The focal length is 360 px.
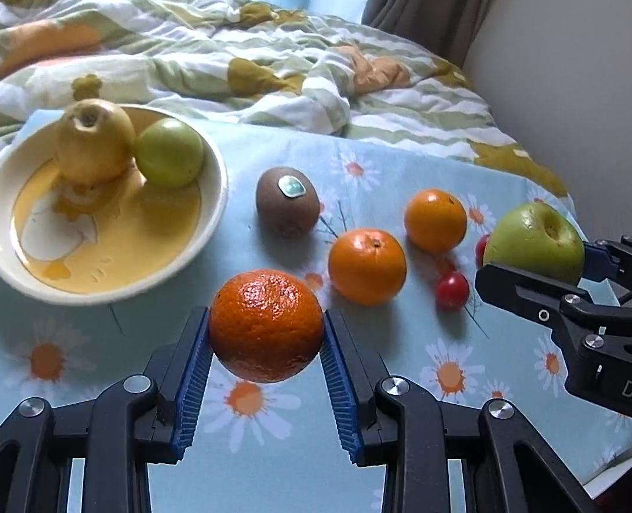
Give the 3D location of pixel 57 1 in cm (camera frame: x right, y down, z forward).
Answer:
(-62.2, -62.9, 54.8)

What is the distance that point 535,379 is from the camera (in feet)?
0.895

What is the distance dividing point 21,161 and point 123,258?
137mm

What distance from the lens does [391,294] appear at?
0.249m

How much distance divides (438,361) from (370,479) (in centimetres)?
10.4

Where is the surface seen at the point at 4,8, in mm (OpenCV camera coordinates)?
(-816, -658, 508)

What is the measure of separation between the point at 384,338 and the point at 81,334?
212 millimetres

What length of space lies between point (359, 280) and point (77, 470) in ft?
0.714

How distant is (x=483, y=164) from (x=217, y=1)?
0.909 meters

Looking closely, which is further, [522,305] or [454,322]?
[454,322]

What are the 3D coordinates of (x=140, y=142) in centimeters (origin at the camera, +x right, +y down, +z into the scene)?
(-12.9, -8.4, 23.5)

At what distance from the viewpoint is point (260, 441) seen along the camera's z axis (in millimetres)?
196

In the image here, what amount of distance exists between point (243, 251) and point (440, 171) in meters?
0.258

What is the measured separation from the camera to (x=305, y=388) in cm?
22.3

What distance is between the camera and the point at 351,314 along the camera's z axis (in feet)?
0.863

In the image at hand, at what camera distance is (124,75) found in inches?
22.59

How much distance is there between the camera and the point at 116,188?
256mm

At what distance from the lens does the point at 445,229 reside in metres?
0.286

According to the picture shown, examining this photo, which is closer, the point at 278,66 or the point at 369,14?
the point at 278,66

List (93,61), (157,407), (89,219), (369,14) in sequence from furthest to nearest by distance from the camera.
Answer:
(369,14), (93,61), (89,219), (157,407)

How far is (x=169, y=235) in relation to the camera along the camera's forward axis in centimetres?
24.7

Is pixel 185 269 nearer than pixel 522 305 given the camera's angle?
No

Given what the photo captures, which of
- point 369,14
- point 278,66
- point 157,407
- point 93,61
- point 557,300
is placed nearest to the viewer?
point 157,407
